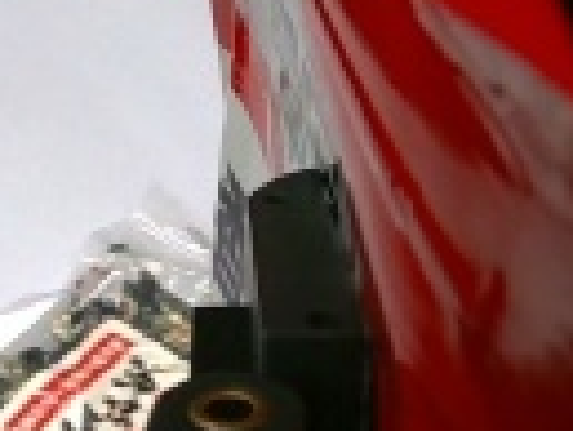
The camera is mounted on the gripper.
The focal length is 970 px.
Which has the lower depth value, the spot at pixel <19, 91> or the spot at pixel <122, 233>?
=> the spot at pixel <122, 233>
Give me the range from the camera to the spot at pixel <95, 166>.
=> about 49.8cm
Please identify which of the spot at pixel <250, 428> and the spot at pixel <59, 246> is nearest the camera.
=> the spot at pixel <250, 428>
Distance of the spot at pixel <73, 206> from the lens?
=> about 47.7cm
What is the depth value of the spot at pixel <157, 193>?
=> about 48.7cm
